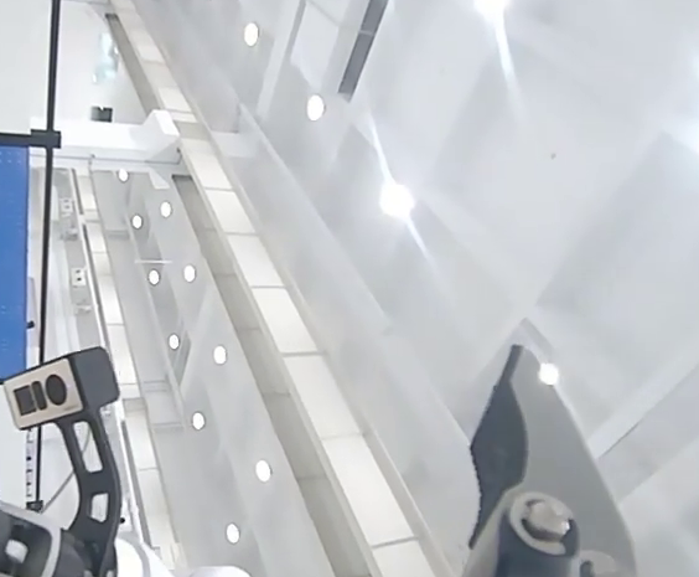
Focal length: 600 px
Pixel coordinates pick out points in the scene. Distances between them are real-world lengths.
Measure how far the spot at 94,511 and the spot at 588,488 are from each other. About 32.2 centimeters.
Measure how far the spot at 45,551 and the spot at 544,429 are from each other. About 25.5 centimeters.
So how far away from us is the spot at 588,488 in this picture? About 9.4 centimeters.
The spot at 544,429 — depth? About 10.3 centimeters.
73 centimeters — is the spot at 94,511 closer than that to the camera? Yes.
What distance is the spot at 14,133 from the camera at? About 216.4 centimeters.
